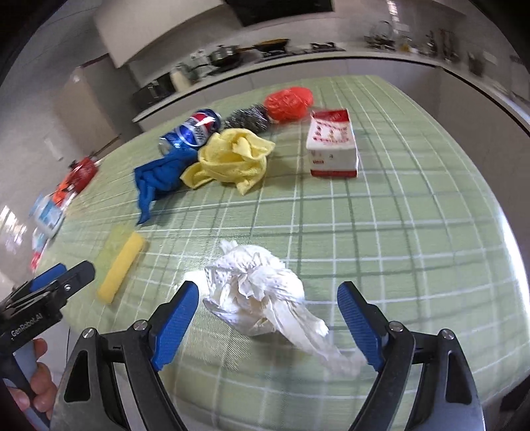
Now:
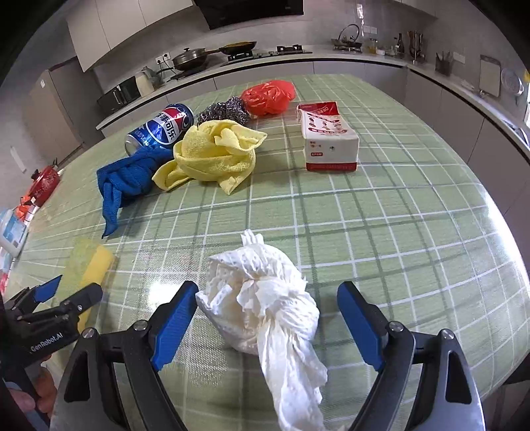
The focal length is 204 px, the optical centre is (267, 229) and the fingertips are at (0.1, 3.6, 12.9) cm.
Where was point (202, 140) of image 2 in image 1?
[222, 147]
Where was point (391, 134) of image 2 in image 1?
[402, 140]
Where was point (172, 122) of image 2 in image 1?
[201, 126]
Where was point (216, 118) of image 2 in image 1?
[238, 124]
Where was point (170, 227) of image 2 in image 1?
[193, 220]
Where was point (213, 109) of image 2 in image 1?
[236, 116]
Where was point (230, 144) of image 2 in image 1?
[243, 153]
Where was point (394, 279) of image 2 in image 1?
[370, 280]
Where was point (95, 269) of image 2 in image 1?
[129, 251]
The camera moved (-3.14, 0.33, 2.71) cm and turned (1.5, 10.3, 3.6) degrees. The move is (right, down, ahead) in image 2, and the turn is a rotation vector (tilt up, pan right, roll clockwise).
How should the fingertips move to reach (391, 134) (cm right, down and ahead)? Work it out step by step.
In image 1: (402, 140)
Lens distortion: large, but it mostly cancels out here
Corrected for the turn = (402, 140) rotated by (-1.5, -10.3, -3.6) degrees = (348, 148)
Disparity in x = 348 - 391 = -43 px
Pixels from centre = 348 - 267 = 81 px
Depth = (focal length * move right - pixels from centre * move ahead) / disparity = (204 * (-3.14) - 81 * 2.71) / (-43) = (-640.56 - 219.51) / (-43) = -860.07 / (-43) = 20.0 cm
Right of the camera: about 15.6 cm
Down from the camera: about -11.9 cm
From the fingertips = (right, down, depth) - fingertips = (15.6, -11.9, 20.0) - (0.1, 3.6, 12.9) = (15.5, -15.5, 7.1) cm
Between the fingers? no
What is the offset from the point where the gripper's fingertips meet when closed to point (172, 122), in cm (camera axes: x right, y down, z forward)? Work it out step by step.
In image 1: (201, 126)
Lens distortion: too large to triangulate
Estimated depth: about 23.9 cm
Right of the camera: about -13.5 cm
Down from the camera: about -15.2 cm
From the fingertips = (right, down, depth) - fingertips = (-13.5, -15.2, 23.9) - (0.1, 3.6, 12.9) = (-13.6, -18.8, 11.0) cm
Between the fingers? no
